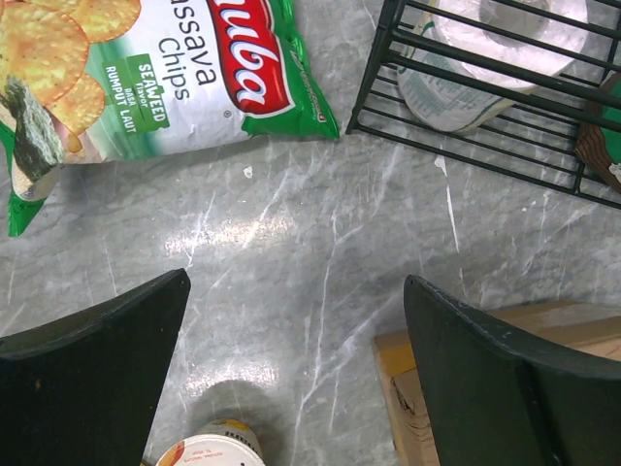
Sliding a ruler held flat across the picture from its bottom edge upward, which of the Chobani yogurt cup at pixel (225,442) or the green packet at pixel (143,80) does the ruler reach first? The Chobani yogurt cup
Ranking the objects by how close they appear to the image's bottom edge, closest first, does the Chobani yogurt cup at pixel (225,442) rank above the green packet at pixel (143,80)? Yes
